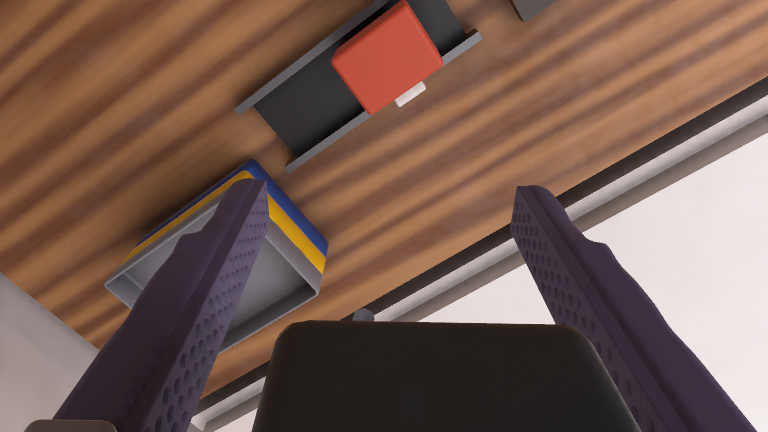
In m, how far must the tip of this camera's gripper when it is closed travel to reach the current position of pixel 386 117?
0.39

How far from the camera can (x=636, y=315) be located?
4.11 inches

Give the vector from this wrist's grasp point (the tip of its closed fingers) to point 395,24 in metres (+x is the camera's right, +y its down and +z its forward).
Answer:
(0.007, -0.154, 0.249)

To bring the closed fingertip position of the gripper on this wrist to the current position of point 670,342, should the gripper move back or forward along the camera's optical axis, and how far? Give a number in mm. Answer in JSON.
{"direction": "back", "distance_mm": 71}

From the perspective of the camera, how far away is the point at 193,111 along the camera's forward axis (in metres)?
0.54

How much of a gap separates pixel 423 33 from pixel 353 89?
7.5cm

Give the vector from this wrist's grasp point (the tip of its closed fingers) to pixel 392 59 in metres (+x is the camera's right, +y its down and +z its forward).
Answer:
(0.005, -0.129, 0.262)

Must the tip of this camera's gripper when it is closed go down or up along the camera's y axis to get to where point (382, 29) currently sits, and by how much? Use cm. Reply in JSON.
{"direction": "up", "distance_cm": 15.1}

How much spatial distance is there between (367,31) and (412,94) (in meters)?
0.07

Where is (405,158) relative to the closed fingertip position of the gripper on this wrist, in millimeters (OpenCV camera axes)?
(22, -61, 399)

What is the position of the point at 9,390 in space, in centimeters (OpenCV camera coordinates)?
(-49.8, 23.2, 67.6)

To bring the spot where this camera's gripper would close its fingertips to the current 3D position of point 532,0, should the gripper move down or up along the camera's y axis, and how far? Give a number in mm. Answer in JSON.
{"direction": "up", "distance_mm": 196}

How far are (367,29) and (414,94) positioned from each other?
0.07m

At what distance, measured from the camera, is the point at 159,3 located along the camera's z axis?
0.49m

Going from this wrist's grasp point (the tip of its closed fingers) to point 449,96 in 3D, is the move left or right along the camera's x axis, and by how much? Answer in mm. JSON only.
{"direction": "right", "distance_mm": 66}

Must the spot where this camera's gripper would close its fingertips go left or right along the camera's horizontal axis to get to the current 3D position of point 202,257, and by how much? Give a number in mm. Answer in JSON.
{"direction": "left", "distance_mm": 45}

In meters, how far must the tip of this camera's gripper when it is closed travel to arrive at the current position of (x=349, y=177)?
0.41

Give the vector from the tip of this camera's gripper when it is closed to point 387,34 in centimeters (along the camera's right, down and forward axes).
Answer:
(0.0, -14.7, 25.3)

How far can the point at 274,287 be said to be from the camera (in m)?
0.56

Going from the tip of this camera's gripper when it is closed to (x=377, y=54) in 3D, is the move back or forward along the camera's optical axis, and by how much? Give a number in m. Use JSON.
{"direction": "forward", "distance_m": 0.260}
